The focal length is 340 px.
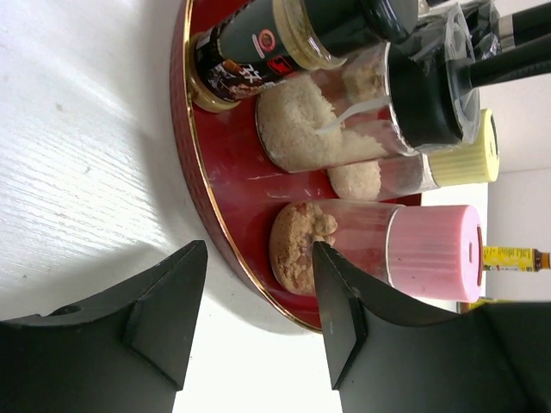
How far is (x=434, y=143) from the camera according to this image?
6.14 inches

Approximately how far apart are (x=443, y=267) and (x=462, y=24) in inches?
4.38

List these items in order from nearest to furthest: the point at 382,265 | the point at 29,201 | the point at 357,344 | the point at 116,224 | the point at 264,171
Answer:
the point at 357,344, the point at 29,201, the point at 116,224, the point at 382,265, the point at 264,171

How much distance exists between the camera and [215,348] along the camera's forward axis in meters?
0.18

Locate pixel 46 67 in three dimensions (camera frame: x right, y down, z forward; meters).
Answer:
(-0.085, -0.055, 0.127)

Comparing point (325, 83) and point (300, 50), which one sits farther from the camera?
point (325, 83)

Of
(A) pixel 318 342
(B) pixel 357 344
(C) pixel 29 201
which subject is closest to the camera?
(B) pixel 357 344

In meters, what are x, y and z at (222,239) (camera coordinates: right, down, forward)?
(-0.023, 0.014, 0.164)

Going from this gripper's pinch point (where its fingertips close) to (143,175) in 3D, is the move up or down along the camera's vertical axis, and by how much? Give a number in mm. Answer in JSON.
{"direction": "up", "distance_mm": 33}

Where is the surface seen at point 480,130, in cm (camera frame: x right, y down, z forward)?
(12.4, -4.7, 19.4)

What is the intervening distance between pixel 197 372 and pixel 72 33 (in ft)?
0.54

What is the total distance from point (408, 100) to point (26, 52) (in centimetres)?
15.4

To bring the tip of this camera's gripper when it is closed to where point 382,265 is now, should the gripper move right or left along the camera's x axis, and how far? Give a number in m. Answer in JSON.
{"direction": "right", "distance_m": 0.061}

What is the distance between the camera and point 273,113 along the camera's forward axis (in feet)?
0.65

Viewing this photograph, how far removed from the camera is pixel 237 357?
191 mm

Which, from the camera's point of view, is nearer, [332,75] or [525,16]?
[332,75]

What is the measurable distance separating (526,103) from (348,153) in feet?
2.12

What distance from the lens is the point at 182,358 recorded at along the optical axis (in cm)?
11.3

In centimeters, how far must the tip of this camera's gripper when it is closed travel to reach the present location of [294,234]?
5.5

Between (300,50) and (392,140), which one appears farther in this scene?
(392,140)

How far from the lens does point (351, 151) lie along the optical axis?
0.19 meters

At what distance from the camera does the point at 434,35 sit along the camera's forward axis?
0.453 feet

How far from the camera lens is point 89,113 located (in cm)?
13.8

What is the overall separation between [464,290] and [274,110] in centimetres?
13.5

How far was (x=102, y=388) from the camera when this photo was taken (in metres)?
0.07

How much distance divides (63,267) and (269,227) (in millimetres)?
117

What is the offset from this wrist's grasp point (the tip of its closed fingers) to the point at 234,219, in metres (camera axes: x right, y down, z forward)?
(-0.015, -0.012, 0.043)
